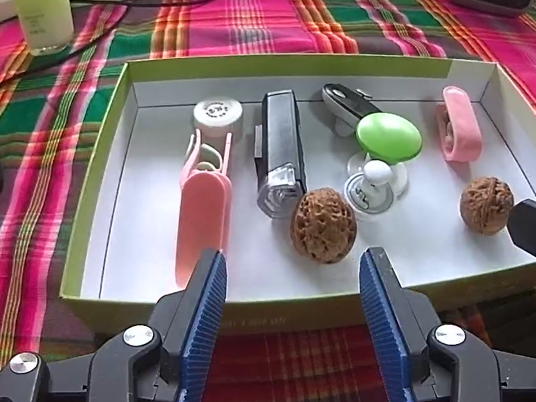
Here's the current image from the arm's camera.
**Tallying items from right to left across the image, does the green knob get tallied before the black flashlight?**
yes

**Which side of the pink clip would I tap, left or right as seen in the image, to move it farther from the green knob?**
right

